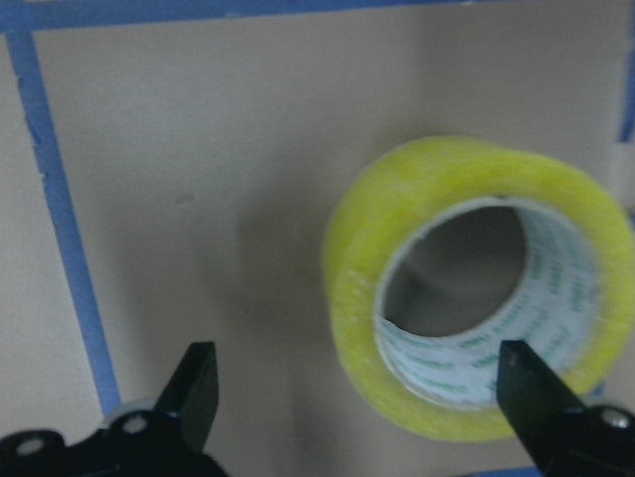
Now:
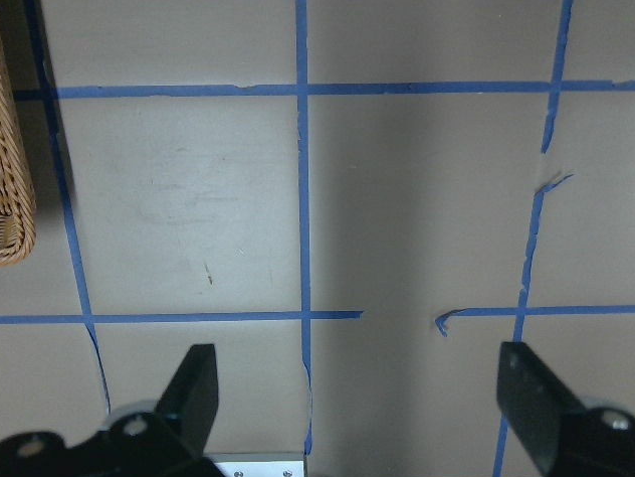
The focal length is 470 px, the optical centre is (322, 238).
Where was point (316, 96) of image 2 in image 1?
[63, 31]
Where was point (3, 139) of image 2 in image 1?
out of view
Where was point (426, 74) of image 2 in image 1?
out of view
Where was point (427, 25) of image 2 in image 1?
out of view
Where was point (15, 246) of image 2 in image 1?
out of view
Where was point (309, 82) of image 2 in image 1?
out of view
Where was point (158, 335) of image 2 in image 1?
out of view
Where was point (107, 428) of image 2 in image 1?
on the gripper
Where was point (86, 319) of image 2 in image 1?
out of view
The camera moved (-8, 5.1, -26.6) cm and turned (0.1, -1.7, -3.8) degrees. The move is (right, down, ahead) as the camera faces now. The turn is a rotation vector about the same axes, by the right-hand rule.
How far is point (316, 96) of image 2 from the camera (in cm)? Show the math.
Same point in image 1: (63, 31)
Lens distortion: small
With the camera's turn undone = (63, 31) rotated by (-0.1, 1.7, 3.8) degrees = (95, 19)
Shift in x = 95 - 316 = -221 px
Pixels from centre = 95 - 322 = -227 px
Depth = (focal length * move right - pixels from centre * move ahead) / shift = (470 * (-8) - (-227) * (-26.6)) / (-221) = (-3760 - 6038.2) / (-221) = -9798.2 / (-221) = 44.3 cm
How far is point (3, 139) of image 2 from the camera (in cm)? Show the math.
Same point in image 1: out of view, so can't triangulate
Depth by eye: about 39.6 cm
